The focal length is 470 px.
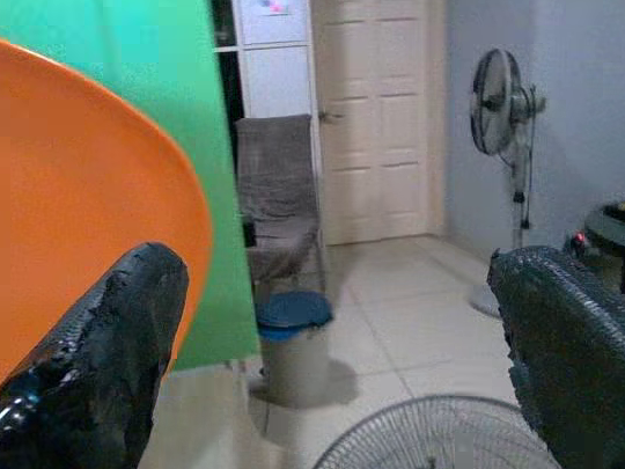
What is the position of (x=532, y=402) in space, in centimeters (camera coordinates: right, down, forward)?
(3.9, 3.0, 8.5)

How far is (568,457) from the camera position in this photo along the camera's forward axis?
0.251ft

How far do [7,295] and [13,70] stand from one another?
0.317 feet

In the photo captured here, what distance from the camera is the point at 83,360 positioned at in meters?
0.062

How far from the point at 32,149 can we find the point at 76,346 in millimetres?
167

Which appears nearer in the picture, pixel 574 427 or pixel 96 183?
pixel 574 427

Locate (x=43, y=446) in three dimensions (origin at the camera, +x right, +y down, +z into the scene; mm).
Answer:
(-32, 25, 56)

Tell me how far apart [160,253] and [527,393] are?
2.88 inches

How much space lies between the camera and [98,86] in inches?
7.65

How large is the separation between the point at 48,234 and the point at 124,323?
158mm

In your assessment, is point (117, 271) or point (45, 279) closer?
point (117, 271)

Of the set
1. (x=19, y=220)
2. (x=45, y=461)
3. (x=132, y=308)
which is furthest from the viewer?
(x=19, y=220)

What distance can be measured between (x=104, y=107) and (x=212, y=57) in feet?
0.696

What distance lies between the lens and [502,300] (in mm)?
92

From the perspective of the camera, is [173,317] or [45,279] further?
[45,279]

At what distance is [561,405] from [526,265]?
2.4 cm

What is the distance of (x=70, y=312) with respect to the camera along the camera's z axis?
0.070 m

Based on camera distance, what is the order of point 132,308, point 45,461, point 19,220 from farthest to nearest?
point 19,220, point 132,308, point 45,461

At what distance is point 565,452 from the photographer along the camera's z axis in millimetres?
77

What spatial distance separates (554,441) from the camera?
80mm

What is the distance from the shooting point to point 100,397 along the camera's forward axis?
63 mm

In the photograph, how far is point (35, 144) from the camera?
0.196 metres

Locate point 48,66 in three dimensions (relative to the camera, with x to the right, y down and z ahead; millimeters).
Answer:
(-105, -66, 183)
